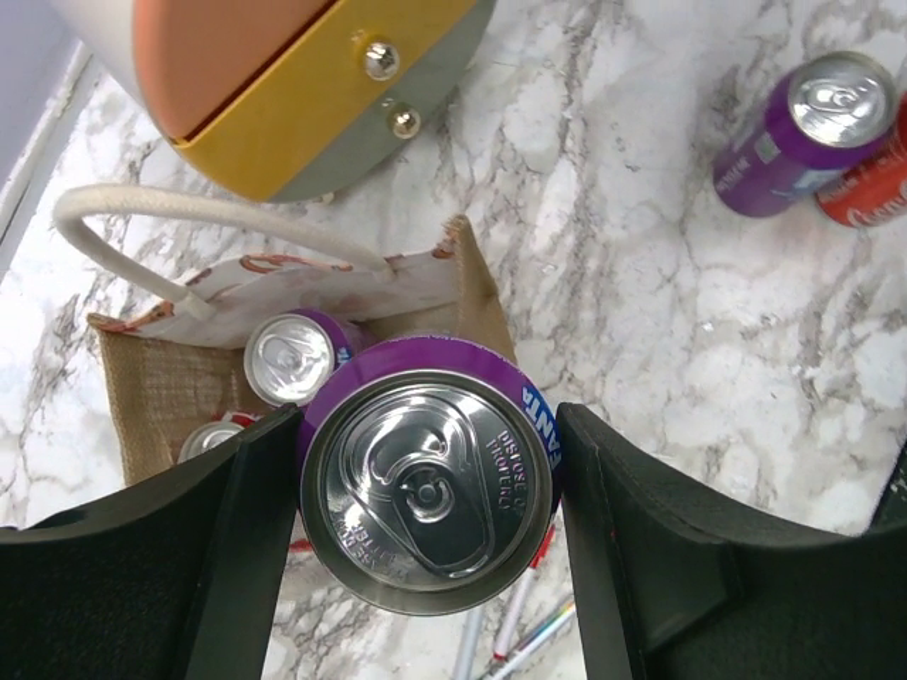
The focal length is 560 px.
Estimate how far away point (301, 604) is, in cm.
42.4
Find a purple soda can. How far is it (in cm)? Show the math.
Pixel: (826, 116)
Endpoints: (773, 89), (833, 178)
Apparent size = √((833 − 773)² + (178 − 89)²) = 107 px
Physical size ≈ 6.2 cm
Depth = focal length × physical size / apparent size = 560 × 6.2 / 107 = 32.4 cm
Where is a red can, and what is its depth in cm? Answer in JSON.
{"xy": [868, 197], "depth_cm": 34.8}
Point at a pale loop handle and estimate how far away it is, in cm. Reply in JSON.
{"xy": [95, 199], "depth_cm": 19.0}
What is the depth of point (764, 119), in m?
0.317
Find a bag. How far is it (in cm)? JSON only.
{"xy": [172, 360], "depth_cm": 34.2}
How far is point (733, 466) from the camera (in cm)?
39.5
